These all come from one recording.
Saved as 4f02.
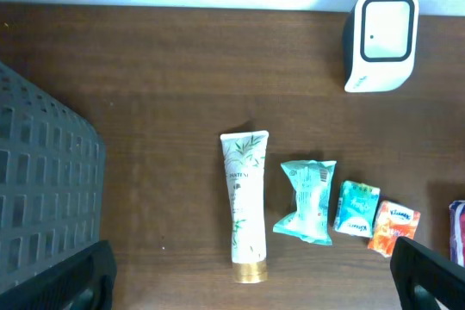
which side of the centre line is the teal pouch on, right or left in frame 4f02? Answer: right
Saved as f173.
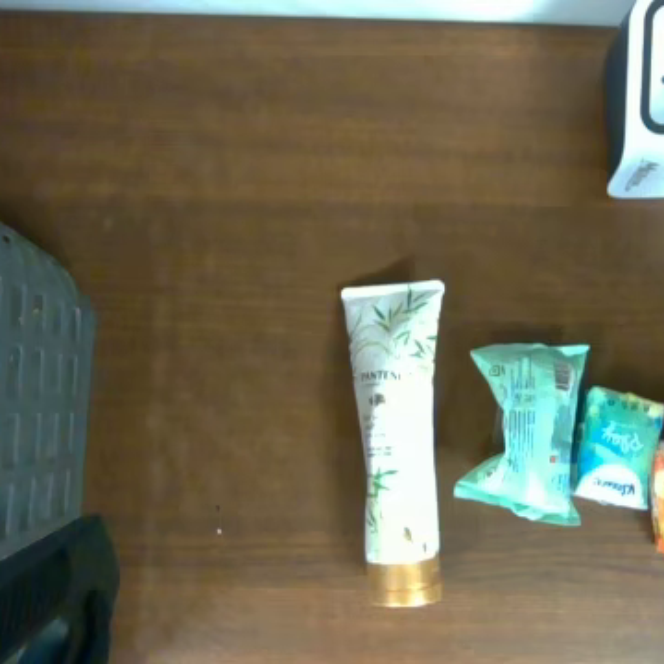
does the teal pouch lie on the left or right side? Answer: right
